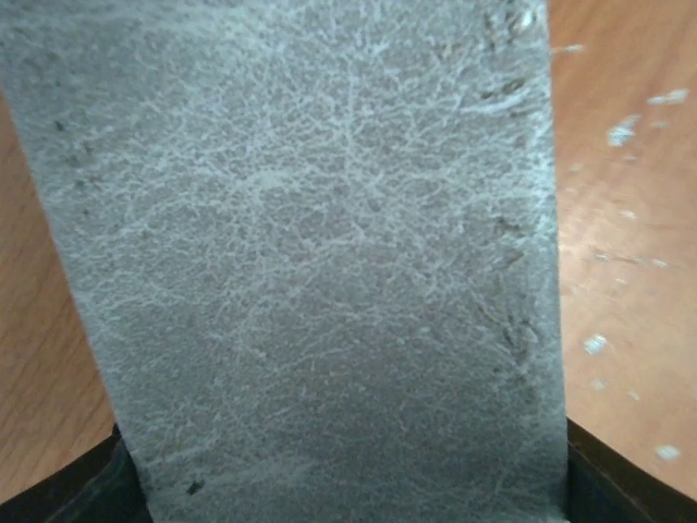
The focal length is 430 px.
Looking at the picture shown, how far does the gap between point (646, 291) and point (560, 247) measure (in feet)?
0.097

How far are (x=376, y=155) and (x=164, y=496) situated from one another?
0.060 m

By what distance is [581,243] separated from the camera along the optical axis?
109 millimetres

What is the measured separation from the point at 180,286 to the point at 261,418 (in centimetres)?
2.2

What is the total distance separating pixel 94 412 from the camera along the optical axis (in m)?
0.100

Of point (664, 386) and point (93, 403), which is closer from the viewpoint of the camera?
point (93, 403)

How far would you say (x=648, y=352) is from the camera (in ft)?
0.389

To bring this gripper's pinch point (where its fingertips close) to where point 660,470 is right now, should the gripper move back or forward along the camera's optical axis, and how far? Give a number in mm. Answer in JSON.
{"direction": "forward", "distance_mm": 32}

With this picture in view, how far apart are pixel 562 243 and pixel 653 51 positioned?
0.050 metres

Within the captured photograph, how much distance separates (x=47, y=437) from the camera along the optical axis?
3.92 inches

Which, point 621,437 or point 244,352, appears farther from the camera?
point 621,437

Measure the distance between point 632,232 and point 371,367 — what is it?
0.299ft

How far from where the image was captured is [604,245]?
0.110m

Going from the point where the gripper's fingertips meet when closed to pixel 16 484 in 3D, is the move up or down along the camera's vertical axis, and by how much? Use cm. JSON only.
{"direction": "down", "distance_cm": 1.8}

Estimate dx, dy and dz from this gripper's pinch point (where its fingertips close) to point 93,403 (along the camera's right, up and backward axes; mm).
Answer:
(-61, 2, -5)

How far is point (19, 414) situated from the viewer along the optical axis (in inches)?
3.84

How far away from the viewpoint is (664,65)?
103mm

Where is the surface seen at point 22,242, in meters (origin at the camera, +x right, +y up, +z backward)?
(-0.070, 0.004, -0.091)

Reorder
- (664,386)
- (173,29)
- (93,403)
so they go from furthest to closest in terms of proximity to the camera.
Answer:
(664,386) → (93,403) → (173,29)

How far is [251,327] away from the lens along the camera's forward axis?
57mm

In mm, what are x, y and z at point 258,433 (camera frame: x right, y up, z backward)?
(-12, -24, -61)

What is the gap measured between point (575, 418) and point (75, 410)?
130 millimetres

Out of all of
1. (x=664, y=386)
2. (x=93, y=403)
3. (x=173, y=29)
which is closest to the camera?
(x=173, y=29)

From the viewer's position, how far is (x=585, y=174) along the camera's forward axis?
0.346ft

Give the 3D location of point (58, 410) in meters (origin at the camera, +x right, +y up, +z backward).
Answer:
(-0.067, -0.034, -0.099)

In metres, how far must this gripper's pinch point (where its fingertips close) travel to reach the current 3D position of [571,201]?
0.076
